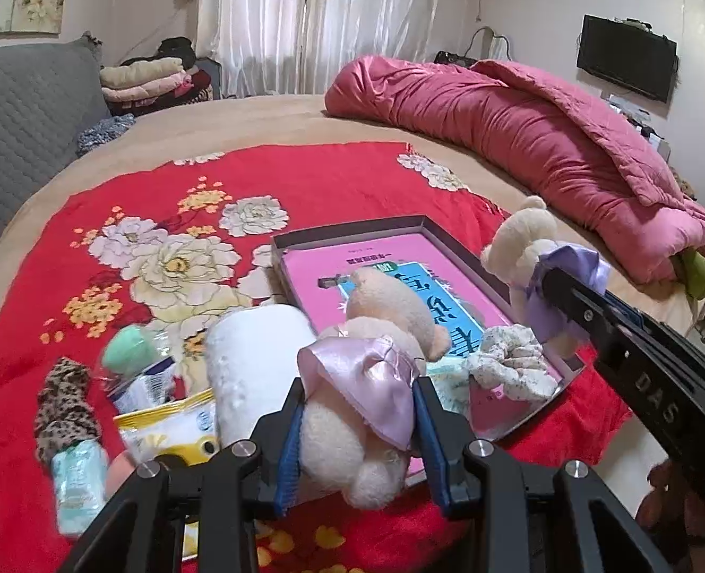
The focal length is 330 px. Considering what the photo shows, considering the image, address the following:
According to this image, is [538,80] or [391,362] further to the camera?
[538,80]

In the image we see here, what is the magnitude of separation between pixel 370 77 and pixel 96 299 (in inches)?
42.83

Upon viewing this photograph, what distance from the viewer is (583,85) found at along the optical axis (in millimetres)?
1643

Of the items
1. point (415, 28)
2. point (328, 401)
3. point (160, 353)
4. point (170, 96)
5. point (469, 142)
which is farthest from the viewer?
point (415, 28)

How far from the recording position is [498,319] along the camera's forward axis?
13.41 inches

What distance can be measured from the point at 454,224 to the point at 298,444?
478mm

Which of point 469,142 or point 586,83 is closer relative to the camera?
point 469,142

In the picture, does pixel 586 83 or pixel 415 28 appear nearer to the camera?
pixel 586 83

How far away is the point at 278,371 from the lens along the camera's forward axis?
188 millimetres

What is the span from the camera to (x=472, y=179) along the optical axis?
2.331ft

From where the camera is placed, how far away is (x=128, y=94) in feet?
4.048

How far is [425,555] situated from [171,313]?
325mm

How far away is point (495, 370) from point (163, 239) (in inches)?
18.09

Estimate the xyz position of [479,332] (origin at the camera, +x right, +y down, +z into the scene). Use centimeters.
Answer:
(13.4, 4.7, 32.2)

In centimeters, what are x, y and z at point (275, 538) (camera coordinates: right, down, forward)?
(-5.4, 16.7, 16.6)

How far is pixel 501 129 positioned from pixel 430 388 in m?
0.855

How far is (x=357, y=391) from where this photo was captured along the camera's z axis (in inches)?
3.70

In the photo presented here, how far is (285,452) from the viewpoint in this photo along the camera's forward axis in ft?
0.253

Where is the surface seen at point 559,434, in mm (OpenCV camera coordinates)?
(186, 131, 228)

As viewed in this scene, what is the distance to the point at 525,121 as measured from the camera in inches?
26.00

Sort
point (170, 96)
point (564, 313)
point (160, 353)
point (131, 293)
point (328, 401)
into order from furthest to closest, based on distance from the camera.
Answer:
point (170, 96) → point (131, 293) → point (160, 353) → point (564, 313) → point (328, 401)

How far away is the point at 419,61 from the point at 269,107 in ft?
7.606

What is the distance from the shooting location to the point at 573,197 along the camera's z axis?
564mm
